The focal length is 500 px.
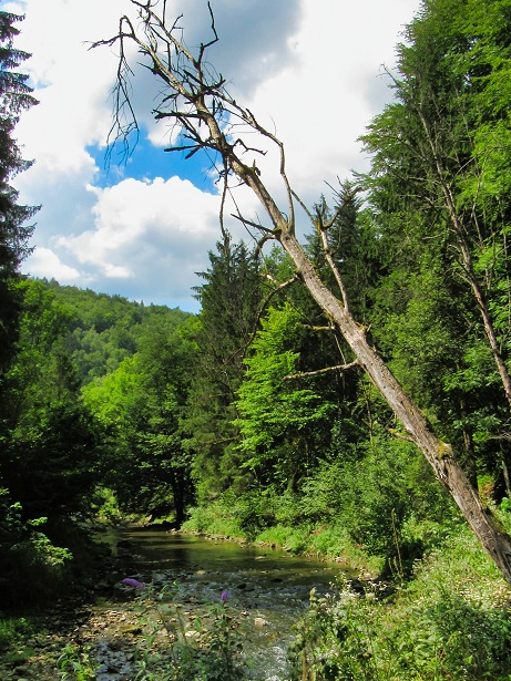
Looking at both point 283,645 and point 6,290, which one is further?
point 6,290

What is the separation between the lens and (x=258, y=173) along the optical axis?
577cm

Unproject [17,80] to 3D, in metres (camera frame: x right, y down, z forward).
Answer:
(-8.22, -8.94, 17.33)

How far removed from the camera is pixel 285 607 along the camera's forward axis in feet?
34.4

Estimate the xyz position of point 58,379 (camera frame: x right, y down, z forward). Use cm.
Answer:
(-1526, 304, 3804)

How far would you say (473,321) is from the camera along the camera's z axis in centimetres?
1489

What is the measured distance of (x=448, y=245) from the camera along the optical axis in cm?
1349

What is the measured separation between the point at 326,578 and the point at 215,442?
594 inches

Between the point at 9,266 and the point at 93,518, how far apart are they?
10058 millimetres

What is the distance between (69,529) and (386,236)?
54.0 feet

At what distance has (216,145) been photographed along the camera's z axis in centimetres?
554

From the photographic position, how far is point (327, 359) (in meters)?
27.2

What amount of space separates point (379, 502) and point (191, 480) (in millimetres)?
22800

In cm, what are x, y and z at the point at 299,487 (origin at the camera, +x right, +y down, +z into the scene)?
(215, 724, 2421)

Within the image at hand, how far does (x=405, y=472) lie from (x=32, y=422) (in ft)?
35.4

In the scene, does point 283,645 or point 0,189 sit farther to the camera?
point 0,189

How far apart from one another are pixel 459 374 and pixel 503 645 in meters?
10.9

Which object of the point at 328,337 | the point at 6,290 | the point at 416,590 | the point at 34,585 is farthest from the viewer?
the point at 328,337

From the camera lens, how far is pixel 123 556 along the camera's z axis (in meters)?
19.3

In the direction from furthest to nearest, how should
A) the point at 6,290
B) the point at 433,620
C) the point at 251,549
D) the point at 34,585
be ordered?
the point at 251,549 → the point at 6,290 → the point at 34,585 → the point at 433,620

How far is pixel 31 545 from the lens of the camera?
10.5 meters

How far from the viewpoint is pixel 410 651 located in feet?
15.6

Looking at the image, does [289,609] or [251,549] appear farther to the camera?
[251,549]
